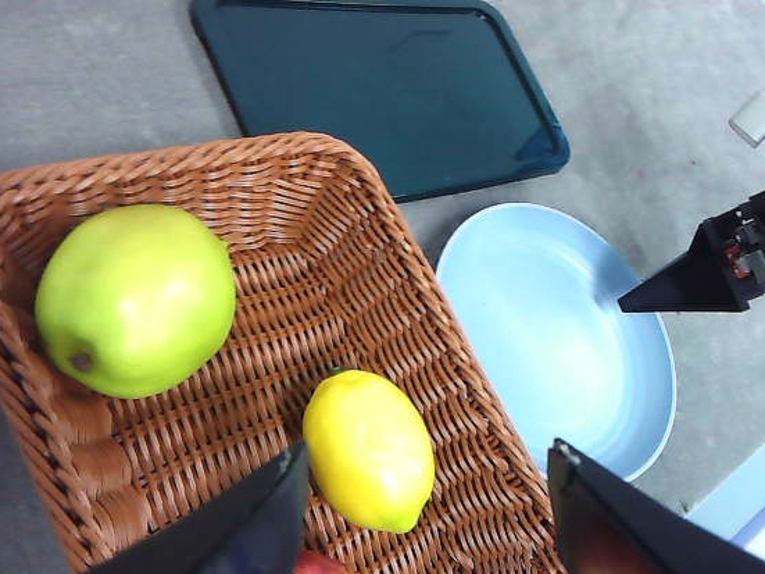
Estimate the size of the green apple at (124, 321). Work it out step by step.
Actual size ≈ 8.2 cm
Endpoints: (86, 386), (189, 213)
Size in pixels = √((189 - 86)² + (386 - 213)²) = 201 px
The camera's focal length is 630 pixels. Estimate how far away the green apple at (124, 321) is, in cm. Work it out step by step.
Depth = focal length · actual size / size in pixels = 630 · 8.2 / 201 = 25.7 cm
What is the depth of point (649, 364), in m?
0.469
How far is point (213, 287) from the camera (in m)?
0.265
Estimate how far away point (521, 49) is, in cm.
55.5
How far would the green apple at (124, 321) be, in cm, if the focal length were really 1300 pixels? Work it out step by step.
Depth = focal length · actual size / size in pixels = 1300 · 8.2 / 201 = 53.0 cm
